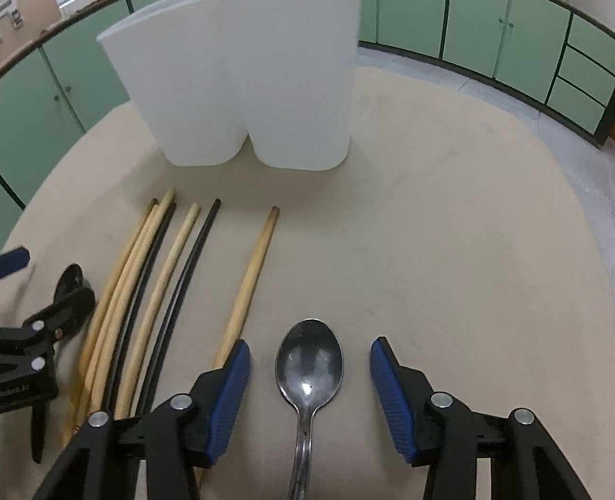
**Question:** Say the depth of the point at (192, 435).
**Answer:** 6.3 cm.

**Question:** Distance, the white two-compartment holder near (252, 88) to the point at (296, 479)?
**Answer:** 18.1 cm.

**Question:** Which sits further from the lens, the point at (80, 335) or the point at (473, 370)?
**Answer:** The point at (80, 335).

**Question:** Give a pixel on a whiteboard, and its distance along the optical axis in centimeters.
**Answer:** This photo doesn't show any whiteboard.

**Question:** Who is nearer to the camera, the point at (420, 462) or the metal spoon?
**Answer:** The point at (420, 462).

